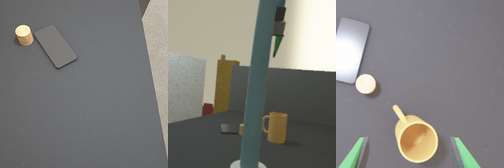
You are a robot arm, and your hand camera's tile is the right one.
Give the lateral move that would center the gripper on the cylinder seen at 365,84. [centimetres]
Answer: About 8.7 cm to the left.
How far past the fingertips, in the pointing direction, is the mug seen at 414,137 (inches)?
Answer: That'd be 10.7 in.
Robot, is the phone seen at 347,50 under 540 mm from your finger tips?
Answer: yes
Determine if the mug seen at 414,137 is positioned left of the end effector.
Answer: no
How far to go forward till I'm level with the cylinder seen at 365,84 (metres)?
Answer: Something like 0.277 m.
